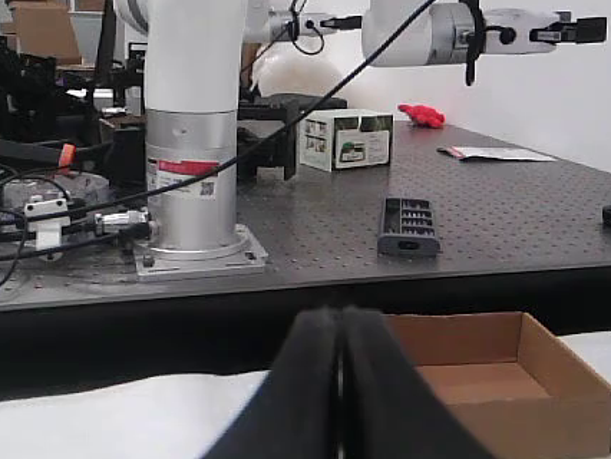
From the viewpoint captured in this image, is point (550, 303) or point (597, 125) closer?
point (550, 303)

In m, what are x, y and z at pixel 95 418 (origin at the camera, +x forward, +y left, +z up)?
(0.493, 0.139, -0.125)

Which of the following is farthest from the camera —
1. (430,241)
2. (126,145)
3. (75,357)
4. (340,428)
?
(126,145)

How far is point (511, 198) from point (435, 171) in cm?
18.6

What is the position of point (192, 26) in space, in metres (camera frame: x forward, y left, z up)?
(0.604, 0.097, 0.175)

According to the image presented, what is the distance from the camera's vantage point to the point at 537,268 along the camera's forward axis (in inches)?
28.12

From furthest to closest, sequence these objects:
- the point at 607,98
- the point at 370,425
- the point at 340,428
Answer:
the point at 607,98 → the point at 340,428 → the point at 370,425

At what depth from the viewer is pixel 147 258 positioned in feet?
2.152

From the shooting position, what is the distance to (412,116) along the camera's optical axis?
1706mm

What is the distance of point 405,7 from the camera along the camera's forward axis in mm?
731

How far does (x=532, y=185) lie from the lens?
3.612 ft

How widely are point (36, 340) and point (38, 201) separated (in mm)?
194

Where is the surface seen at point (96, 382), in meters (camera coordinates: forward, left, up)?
(0.574, 0.162, -0.118)

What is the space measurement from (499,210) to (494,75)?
0.670 m

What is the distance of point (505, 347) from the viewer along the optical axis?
59.4 centimetres

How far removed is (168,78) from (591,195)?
71.1 centimetres

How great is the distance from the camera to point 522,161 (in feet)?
4.232

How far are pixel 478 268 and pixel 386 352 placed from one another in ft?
2.063

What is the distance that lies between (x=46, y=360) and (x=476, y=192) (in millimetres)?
676

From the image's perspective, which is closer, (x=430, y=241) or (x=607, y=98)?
(x=430, y=241)

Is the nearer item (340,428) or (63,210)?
(340,428)

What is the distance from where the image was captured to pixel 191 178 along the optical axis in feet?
2.119

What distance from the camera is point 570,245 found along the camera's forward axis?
31.57 inches
